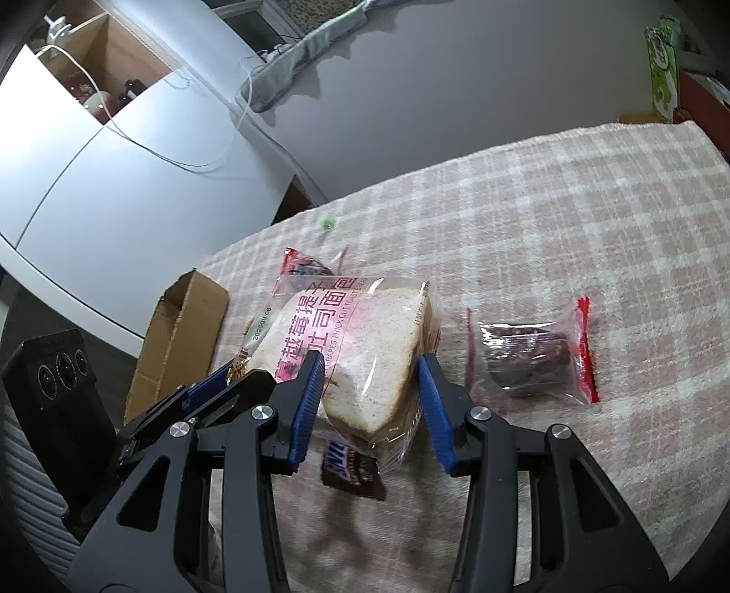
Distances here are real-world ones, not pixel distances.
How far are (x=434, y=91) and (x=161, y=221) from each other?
0.66 metres

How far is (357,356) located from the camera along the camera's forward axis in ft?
0.41

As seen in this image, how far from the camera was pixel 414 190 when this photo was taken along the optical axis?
257 millimetres

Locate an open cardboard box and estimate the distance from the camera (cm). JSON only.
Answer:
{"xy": [183, 333], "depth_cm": 27.8}

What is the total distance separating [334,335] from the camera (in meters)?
0.14

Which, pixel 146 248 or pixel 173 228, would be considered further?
pixel 173 228

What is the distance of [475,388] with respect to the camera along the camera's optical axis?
145 millimetres

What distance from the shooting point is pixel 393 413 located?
10.5 cm

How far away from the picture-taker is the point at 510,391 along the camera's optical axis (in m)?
0.13

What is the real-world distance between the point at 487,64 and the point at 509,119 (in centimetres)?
15.4

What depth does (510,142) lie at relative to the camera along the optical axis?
1.896 ft

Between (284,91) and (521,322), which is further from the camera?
(284,91)

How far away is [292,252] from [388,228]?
9.8cm

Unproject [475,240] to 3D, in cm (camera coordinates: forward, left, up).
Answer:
(19.4, -8.0, 3.6)

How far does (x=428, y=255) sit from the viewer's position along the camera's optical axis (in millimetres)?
212

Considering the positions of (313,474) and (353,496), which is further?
(313,474)

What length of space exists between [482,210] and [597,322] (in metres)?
0.12

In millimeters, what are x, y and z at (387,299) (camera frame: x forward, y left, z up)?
(136, -10, -5)
